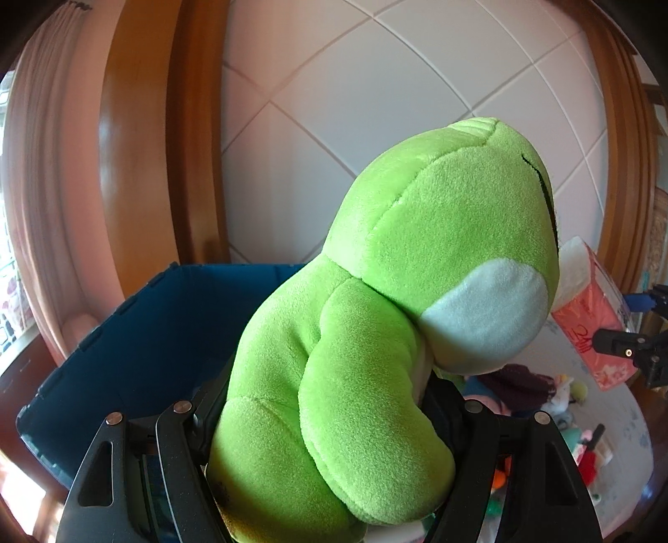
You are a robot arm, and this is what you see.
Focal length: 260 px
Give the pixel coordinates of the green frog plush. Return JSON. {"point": [376, 313]}
